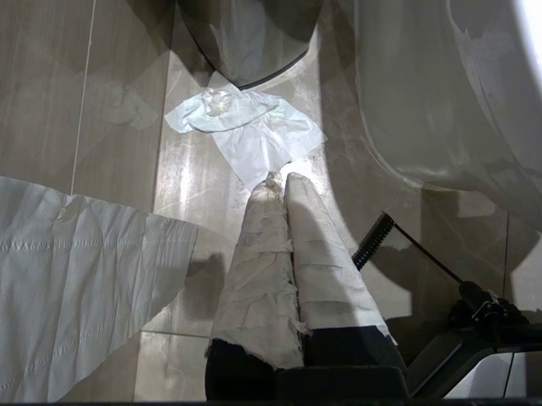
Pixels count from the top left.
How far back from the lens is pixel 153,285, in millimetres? It's 346 millimetres away.
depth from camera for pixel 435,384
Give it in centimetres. Roughly 41.1 centimetres from the viewpoint.
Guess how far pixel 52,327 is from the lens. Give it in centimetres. Close to 16.6 centimetres.
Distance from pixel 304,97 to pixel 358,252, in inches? Straight line: 11.5 inches.
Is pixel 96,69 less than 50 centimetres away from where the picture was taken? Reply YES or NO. YES
